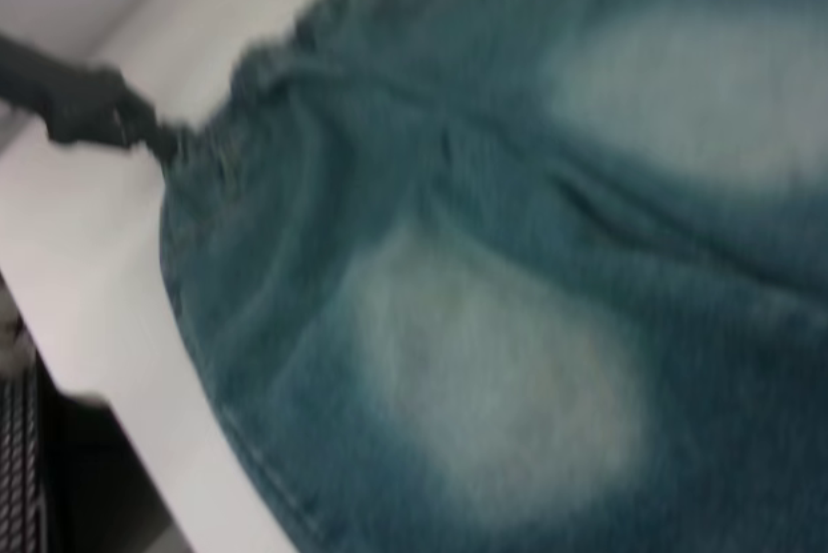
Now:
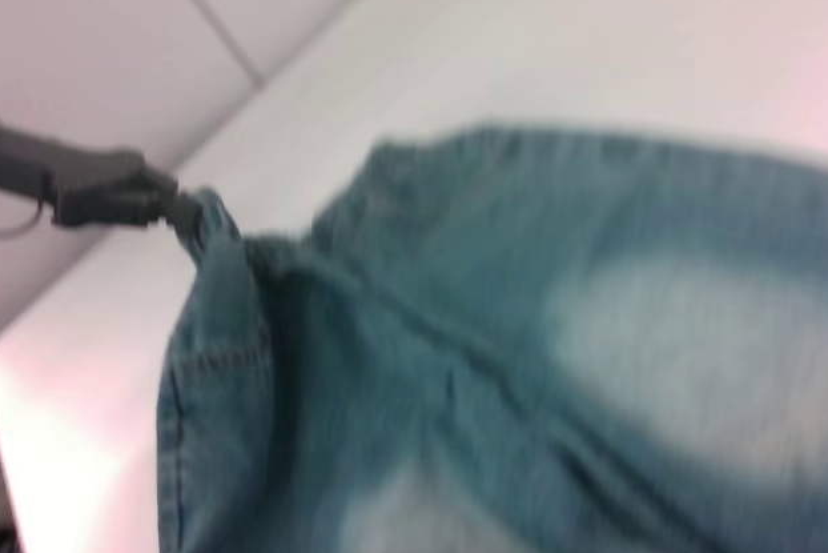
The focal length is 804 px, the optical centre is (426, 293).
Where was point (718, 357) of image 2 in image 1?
[711, 89]
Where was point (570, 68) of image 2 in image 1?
out of view
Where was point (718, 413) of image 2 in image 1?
[711, 136]
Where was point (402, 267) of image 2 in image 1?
[390, 51]
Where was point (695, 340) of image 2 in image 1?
[689, 77]
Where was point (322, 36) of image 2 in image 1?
out of view
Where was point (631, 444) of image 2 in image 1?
[627, 173]
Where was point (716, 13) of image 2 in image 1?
out of view
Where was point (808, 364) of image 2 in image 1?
[799, 81]
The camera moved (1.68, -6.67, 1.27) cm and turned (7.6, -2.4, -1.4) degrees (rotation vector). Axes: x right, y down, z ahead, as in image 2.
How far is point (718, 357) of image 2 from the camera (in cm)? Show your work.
Match in image 1: (711, 89)
Lens distortion: small
With the camera's turn undone = (711, 89) rotated by (-7.6, 2.4, 1.4) degrees = (746, 204)
Parallax in y = 204 - 357 = -153 px
Pixels from centre = 204 - 293 = -89 px
Depth = (focal length · move down - pixels from centre · move ahead) / parallax = (804 · (-6.67) - (-89) · 1.27) / (-153) = (-5362.68 - (-113.03)) / (-153) = -5249.65 / (-153) = 34.3 cm
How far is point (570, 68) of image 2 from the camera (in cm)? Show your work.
Match in image 1: out of view, so can't triangulate
Estimated depth ≈ 55.6 cm
